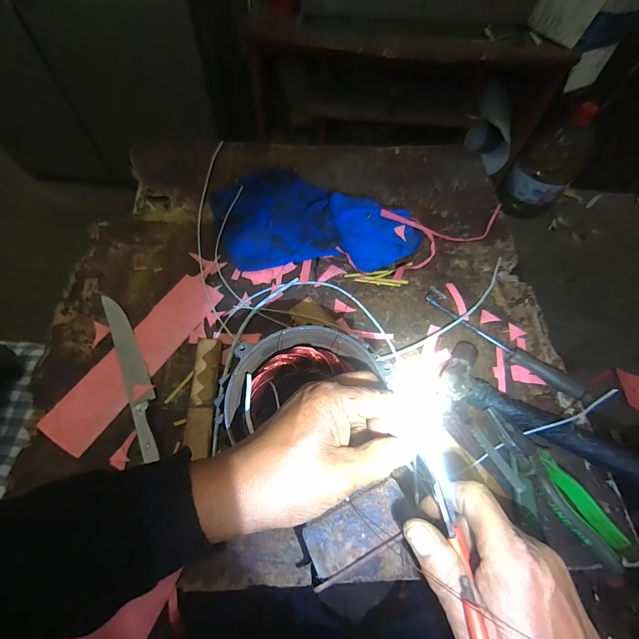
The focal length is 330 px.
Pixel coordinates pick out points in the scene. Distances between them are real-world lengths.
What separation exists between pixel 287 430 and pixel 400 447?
87 millimetres

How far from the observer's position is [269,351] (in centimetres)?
32.2

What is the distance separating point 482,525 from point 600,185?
202.5 cm

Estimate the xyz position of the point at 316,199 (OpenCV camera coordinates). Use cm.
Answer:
(-0.6, -21.5, 58.6)

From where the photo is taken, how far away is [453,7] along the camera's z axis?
91.7cm

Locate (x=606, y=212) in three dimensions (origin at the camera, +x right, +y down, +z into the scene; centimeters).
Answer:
(139.7, -52.2, 159.3)

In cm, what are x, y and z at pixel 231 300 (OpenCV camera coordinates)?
(-13.4, -3.0, 49.9)

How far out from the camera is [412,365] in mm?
463

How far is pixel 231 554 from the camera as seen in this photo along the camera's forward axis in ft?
1.152

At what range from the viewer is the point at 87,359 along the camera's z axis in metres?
0.443

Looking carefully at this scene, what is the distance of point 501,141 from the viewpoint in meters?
1.293

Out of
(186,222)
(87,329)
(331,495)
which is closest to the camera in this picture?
(331,495)

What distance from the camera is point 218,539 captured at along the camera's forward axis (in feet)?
0.611

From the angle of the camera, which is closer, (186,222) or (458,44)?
(186,222)

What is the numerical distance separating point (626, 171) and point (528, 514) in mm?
1873

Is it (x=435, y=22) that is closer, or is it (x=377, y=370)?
(x=377, y=370)

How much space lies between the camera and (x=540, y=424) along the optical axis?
1.319 ft

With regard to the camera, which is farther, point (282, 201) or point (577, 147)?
point (577, 147)

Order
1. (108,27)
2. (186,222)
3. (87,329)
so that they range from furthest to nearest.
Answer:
(108,27), (186,222), (87,329)

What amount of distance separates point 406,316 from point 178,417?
13.84 inches

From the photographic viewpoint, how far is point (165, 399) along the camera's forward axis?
1.393 ft

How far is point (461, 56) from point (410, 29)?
0.654ft

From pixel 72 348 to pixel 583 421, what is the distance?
0.690m
